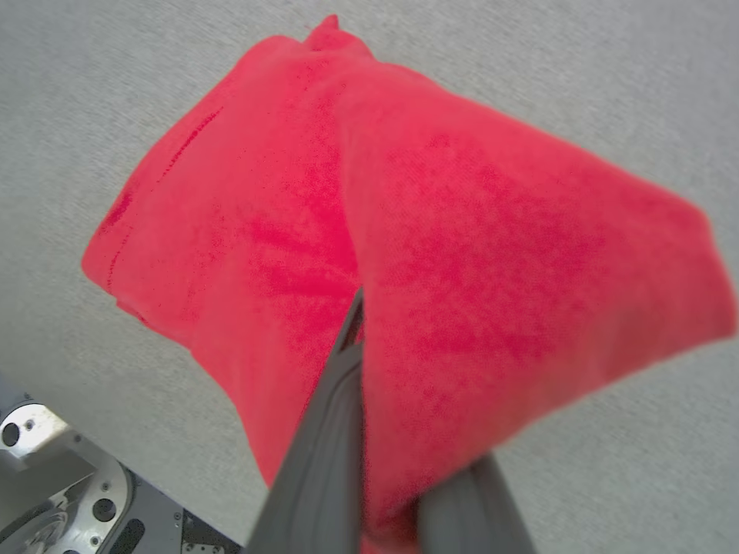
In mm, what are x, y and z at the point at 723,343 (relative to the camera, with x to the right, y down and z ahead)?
(209, 39, 209)

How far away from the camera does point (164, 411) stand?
0.23 metres

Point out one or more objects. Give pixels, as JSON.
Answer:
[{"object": "red garment", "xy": [430, 231]}]

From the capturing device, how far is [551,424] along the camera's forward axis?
0.684 feet

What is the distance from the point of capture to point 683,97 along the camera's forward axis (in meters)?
0.22

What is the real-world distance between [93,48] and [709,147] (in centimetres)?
38.7

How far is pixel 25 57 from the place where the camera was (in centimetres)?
23.2

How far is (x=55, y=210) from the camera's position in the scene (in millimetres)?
228

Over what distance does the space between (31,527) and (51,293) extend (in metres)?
0.28

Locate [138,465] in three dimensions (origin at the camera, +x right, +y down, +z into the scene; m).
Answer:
(-0.144, 0.118, 0.235)

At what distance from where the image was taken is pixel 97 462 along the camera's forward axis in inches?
17.06

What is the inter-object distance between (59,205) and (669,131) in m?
0.38

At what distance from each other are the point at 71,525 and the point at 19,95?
0.45 metres

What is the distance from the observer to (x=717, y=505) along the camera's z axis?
20.5cm

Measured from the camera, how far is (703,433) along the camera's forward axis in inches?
8.11
